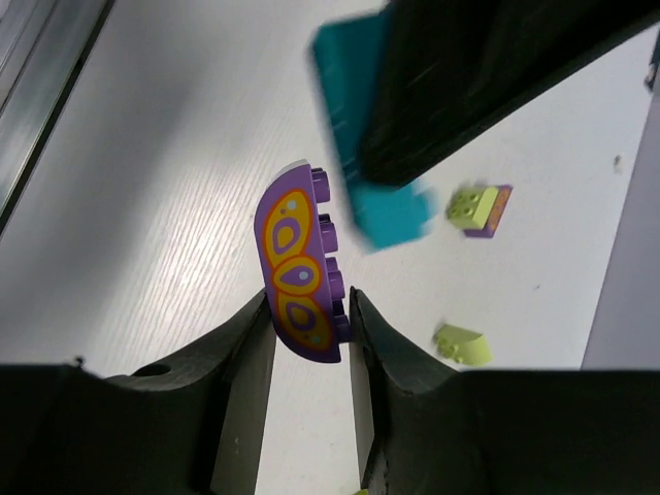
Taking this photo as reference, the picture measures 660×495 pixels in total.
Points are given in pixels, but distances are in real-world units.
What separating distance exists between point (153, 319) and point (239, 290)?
64 millimetres

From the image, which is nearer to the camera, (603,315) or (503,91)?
(503,91)

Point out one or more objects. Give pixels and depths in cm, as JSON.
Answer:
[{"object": "orange-spotted purple curved brick", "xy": [297, 270], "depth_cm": 12.0}]

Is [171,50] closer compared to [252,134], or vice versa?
[171,50]

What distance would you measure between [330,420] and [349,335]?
0.10 m

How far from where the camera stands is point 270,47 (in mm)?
306

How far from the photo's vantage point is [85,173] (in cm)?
24.8

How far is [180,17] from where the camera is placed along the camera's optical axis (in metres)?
0.27

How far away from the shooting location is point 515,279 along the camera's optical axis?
49.5 cm

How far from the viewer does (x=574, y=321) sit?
0.58 meters

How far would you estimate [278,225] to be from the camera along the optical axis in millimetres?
116

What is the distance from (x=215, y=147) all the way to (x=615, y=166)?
2.009 feet

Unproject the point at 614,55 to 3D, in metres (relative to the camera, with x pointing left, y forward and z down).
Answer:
(-0.416, 0.585, -0.291)

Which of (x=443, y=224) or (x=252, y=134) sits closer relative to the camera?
(x=252, y=134)

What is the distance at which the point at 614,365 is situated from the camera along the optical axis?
57.2cm

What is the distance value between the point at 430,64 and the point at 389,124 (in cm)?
1.6

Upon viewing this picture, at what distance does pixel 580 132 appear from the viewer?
1.806 feet

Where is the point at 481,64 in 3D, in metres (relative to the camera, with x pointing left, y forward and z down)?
(-0.035, 0.093, -0.044)
